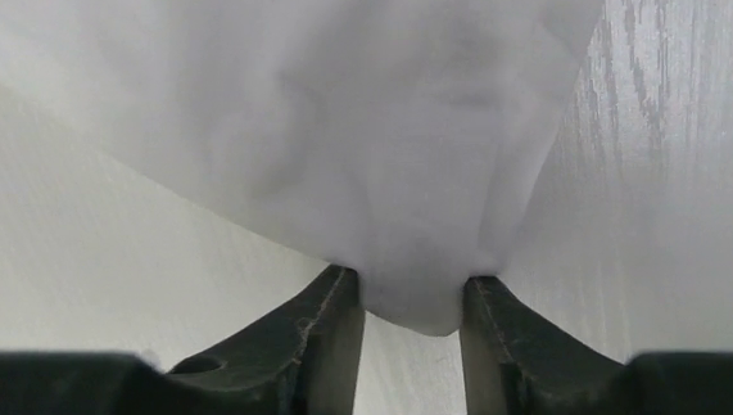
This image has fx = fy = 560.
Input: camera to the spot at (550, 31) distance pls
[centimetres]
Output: 11.4 centimetres
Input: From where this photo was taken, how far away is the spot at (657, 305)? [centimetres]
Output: 14.4 centimetres
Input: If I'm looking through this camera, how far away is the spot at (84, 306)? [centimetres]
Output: 18.1 centimetres
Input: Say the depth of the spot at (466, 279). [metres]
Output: 0.143 metres
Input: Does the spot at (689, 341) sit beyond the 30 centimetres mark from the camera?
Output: no
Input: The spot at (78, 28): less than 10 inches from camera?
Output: yes
